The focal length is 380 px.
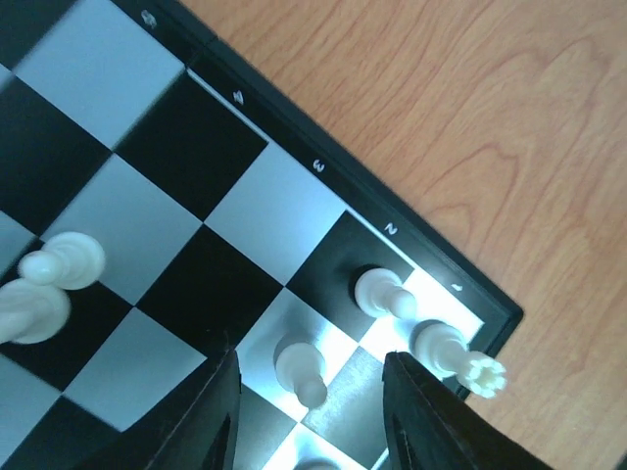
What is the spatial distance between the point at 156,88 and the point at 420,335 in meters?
0.113

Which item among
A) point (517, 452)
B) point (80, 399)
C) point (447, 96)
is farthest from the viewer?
point (447, 96)

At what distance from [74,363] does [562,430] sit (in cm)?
19.1

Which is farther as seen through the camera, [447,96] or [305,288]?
[447,96]

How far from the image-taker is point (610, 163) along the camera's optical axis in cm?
16.2

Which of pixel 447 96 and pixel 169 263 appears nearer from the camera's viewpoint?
pixel 169 263

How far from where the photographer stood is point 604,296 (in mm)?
164

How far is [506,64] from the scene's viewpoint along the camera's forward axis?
15.0cm

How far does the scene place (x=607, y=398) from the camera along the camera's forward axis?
16.7 cm

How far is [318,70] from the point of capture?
0.136m

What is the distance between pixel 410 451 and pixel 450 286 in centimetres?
6.5

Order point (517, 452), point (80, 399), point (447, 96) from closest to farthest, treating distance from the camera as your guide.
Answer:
point (517, 452) → point (80, 399) → point (447, 96)

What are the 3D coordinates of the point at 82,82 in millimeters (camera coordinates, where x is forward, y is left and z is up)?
(107, 64, 43)

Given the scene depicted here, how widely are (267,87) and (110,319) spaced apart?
0.084 meters

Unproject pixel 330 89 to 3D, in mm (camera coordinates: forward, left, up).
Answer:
(137, -7, 53)

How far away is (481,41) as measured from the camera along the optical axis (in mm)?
147

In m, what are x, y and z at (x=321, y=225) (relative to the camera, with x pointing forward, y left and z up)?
(0.122, -0.004, 0.004)

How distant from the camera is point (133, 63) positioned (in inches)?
4.30

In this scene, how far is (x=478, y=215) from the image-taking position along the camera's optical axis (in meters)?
0.151

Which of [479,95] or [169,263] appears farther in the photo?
[479,95]

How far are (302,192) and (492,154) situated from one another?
83mm

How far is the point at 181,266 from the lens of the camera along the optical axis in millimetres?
114

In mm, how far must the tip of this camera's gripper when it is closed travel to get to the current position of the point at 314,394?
6

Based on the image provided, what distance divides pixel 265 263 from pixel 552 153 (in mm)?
126

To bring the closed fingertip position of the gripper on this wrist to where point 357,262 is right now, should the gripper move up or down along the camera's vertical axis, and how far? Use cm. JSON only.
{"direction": "up", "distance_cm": 2.6}

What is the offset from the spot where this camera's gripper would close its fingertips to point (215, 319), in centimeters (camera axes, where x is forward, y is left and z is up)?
(2.1, 3.0, 0.9)

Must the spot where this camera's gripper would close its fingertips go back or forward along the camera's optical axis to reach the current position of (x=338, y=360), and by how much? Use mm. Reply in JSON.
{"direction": "forward", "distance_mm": 30}
